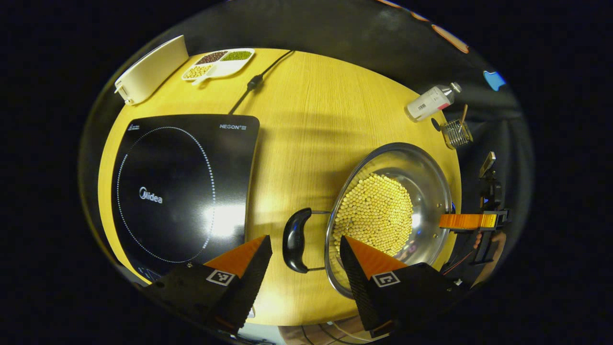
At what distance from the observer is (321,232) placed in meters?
0.199

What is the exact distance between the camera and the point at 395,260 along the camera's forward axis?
0.083m

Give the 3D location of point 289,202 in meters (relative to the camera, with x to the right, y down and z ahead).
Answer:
(-0.024, 0.039, 0.197)

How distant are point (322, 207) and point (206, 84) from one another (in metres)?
0.342

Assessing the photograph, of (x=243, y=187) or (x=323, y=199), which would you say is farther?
(x=323, y=199)

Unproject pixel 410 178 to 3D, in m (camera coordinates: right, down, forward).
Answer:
(0.177, 0.003, 0.222)

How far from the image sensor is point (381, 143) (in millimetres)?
251

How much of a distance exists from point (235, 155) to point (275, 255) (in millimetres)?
153

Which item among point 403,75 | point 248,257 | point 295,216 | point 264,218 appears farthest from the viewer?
point 403,75

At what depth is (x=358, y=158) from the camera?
0.234 metres

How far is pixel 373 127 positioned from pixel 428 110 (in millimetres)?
170

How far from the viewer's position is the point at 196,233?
0.126m

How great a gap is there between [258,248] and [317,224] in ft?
0.342

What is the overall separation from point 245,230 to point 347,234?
0.458ft

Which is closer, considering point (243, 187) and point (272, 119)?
point (243, 187)

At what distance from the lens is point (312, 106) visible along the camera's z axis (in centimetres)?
23.6

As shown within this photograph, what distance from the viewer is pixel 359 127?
0.812ft

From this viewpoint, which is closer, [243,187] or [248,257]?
[248,257]

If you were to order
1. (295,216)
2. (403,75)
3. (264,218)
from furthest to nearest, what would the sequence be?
(403,75) → (264,218) → (295,216)

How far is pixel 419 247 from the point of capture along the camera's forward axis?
0.202 metres

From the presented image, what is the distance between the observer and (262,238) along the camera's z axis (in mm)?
131

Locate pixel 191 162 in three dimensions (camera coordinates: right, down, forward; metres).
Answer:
(-0.133, -0.019, 0.138)

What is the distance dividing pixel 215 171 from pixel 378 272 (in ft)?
0.583
